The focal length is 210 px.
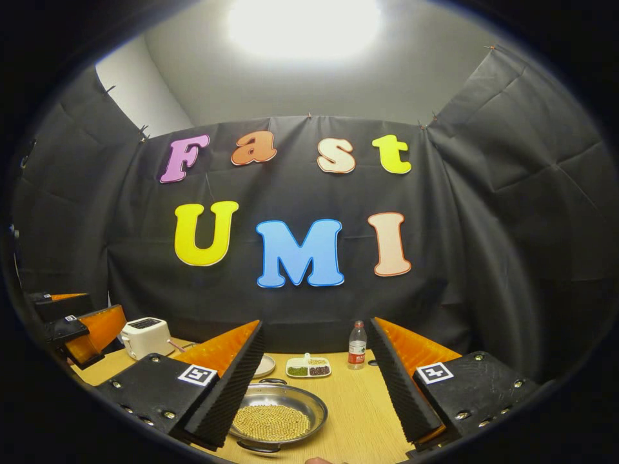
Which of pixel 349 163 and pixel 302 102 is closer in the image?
pixel 349 163

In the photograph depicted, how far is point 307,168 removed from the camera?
950 mm

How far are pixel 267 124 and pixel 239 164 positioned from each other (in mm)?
355

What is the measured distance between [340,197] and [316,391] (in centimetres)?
86.1

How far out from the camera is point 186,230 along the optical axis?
0.852m

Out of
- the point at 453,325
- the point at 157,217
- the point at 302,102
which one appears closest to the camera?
the point at 453,325

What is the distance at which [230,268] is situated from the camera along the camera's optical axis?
0.820 m

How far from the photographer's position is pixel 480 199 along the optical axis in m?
0.693

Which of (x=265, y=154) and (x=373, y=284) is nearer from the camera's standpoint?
(x=373, y=284)

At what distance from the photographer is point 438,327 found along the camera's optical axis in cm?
72.6

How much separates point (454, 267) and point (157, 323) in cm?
129.8

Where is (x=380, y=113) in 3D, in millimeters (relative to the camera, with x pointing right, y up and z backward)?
(847, 1653, -2045)

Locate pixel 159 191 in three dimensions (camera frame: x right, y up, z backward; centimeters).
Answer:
(-77.1, 24.3, -84.9)

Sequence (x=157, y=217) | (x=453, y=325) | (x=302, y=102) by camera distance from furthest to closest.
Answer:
(x=302, y=102) → (x=157, y=217) → (x=453, y=325)

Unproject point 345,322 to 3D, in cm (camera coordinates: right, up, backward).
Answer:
(14.8, -42.2, -77.2)

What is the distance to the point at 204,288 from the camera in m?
0.795

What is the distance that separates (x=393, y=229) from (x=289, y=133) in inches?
30.87

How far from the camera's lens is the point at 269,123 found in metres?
1.054

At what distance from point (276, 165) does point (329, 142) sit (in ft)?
1.079

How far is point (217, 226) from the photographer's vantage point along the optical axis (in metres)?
0.866

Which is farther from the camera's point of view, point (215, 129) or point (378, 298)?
point (215, 129)

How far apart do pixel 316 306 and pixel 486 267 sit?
2.396 ft

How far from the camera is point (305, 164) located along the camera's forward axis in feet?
3.144
